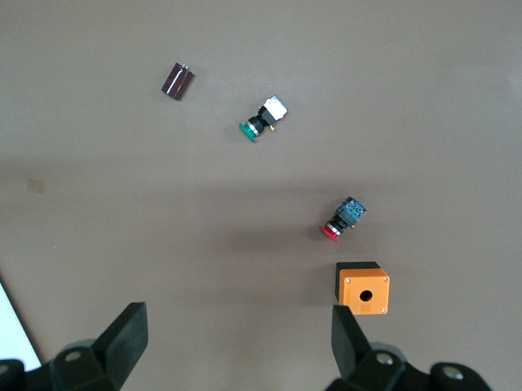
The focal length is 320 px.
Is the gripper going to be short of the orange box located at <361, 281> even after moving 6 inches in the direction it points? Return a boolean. true
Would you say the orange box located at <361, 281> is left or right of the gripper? right
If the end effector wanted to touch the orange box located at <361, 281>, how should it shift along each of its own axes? right: 7.2 inches, down: 5.0 inches, forward: 14.1 inches
